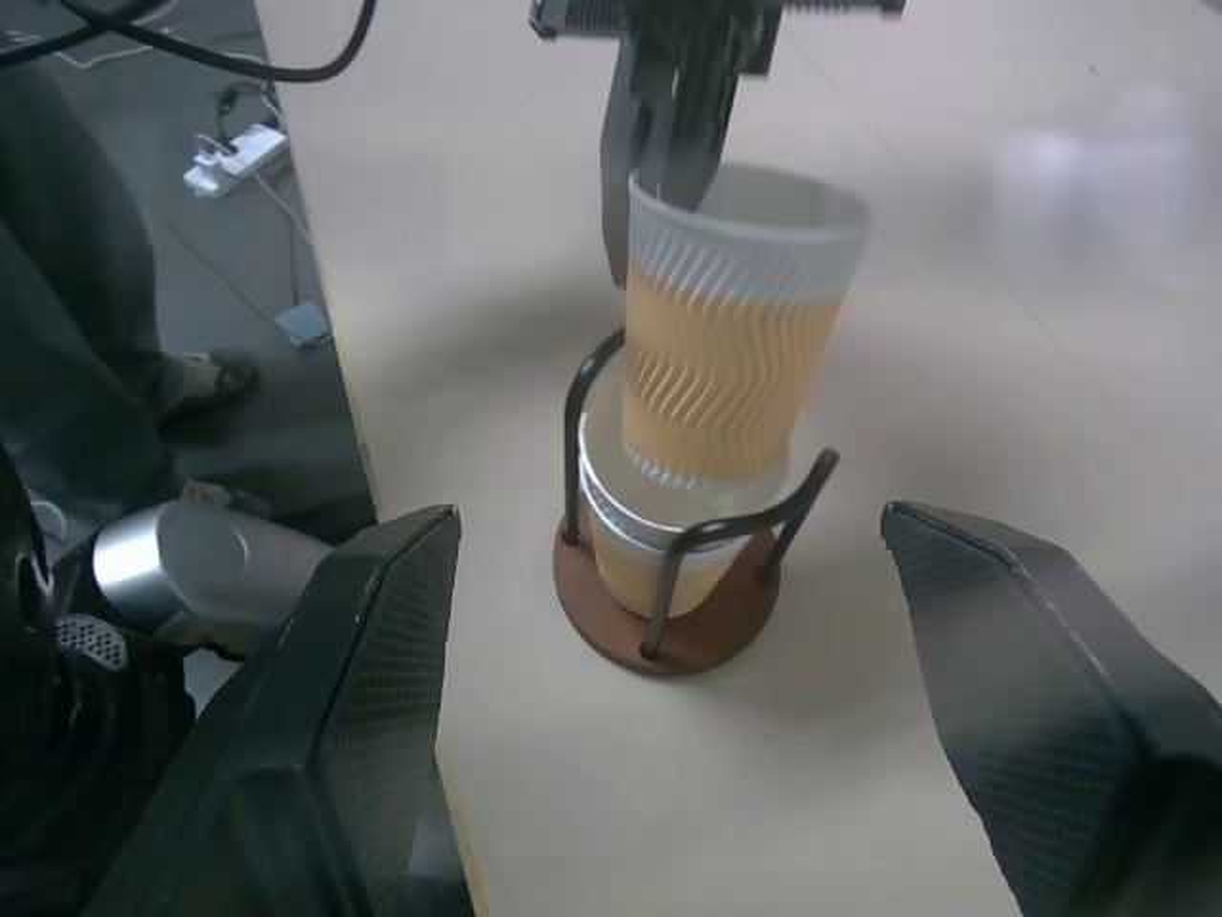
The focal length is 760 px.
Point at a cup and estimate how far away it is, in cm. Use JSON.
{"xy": [739, 281], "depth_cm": 18.1}
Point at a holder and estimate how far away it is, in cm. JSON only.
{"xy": [711, 635], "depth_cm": 33.6}
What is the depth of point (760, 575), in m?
0.349
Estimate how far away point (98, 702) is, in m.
0.349
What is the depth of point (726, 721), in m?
0.322
